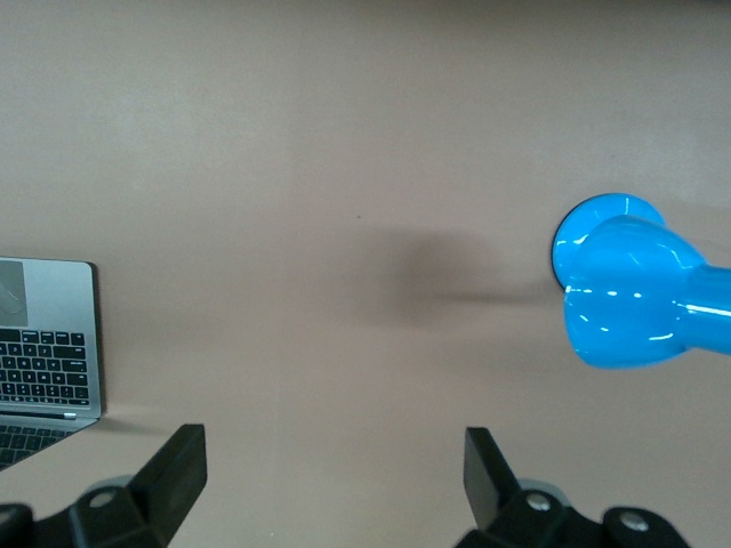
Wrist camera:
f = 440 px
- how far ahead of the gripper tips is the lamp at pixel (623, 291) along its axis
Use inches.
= 6
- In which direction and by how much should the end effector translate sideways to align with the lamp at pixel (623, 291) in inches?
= right 8
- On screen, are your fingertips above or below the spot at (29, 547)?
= above
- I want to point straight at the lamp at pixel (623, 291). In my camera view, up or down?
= up
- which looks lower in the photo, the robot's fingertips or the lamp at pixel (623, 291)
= the robot's fingertips
